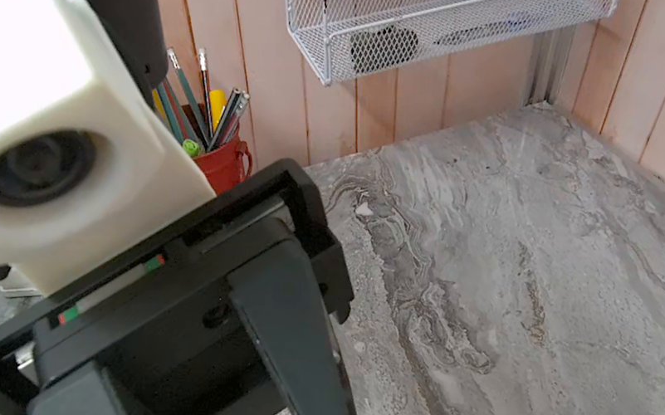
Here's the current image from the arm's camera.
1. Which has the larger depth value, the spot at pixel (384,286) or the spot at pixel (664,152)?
Of the spot at pixel (384,286) and the spot at pixel (664,152), the more remote from the camera is the spot at pixel (664,152).
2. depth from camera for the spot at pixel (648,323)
The photo places the spot at pixel (648,323) at a depth of 48.5 centimetres.
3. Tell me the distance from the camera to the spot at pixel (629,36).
The distance from the camera to the spot at pixel (629,36) is 68.1 centimetres.
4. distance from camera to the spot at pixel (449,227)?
In camera coordinates, the spot at pixel (449,227) has a depth of 59.8 centimetres.
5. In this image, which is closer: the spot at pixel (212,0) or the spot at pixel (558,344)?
Weighing the spot at pixel (212,0) against the spot at pixel (558,344) for camera distance, the nearer is the spot at pixel (558,344).
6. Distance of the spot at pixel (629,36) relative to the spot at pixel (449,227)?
Measured point to point, the spot at pixel (449,227) and the spot at pixel (629,36) are 30.6 centimetres apart.
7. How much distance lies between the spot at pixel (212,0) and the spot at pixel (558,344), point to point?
The spot at pixel (212,0) and the spot at pixel (558,344) sit about 47.3 centimetres from each other.
